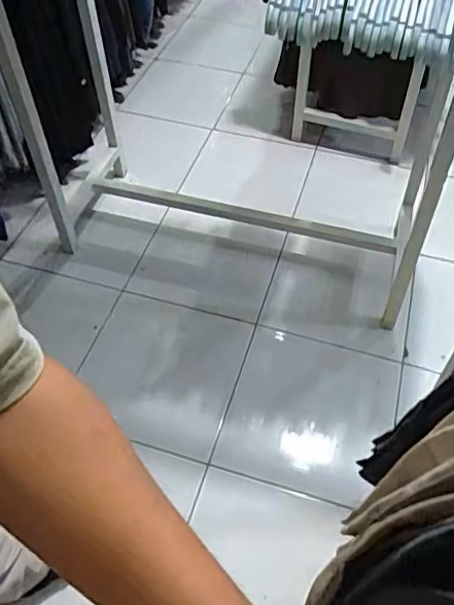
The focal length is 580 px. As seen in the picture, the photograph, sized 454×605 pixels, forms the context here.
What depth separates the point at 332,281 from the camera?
1.717 meters

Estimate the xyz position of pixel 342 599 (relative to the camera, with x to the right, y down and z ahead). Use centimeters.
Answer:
(12.0, 30.3, 63.1)

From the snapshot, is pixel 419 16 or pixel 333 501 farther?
pixel 333 501

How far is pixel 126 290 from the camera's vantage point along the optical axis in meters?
1.703

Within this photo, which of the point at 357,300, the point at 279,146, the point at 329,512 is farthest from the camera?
the point at 279,146

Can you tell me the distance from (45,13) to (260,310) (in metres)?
1.045

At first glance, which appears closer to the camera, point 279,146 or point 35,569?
point 35,569

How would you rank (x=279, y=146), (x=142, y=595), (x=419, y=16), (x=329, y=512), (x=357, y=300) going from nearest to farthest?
(x=142, y=595) < (x=419, y=16) < (x=329, y=512) < (x=357, y=300) < (x=279, y=146)

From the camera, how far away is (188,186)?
230.5cm

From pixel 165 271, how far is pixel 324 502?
2.542 ft

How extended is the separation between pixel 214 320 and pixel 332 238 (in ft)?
1.363

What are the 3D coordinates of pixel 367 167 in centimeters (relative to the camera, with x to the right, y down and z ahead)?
(51.3, -49.5, 204.7)

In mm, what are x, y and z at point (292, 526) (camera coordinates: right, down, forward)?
(144, 479, 1306)

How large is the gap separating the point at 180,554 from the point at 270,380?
1.243m

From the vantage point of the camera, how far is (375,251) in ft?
5.386

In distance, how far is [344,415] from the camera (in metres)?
1.492

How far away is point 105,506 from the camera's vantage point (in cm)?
33.3

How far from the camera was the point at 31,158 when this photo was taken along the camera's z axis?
1.566 meters

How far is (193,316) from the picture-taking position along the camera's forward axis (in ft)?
5.355

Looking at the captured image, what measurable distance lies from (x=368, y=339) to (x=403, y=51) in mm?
847

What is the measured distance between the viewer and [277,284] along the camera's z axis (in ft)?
5.461

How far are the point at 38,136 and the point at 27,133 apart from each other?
0.139 ft

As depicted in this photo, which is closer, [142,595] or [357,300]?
[142,595]
